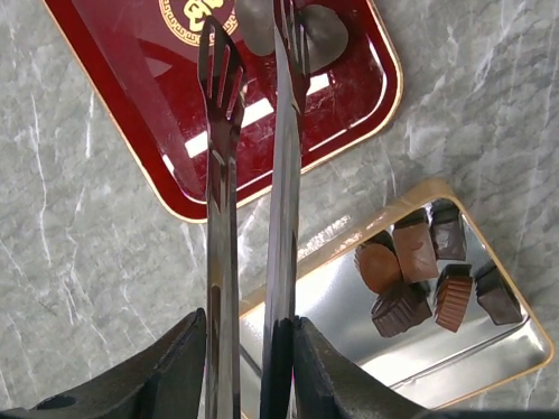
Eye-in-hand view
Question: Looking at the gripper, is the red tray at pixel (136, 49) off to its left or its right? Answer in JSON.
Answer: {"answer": "left"}

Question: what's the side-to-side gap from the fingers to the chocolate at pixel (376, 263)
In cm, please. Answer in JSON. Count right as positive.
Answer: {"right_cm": 7.2}

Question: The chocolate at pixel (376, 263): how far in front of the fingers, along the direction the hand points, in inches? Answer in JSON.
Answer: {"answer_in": 3.8}

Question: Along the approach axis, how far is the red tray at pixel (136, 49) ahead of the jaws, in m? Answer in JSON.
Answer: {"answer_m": 0.205}

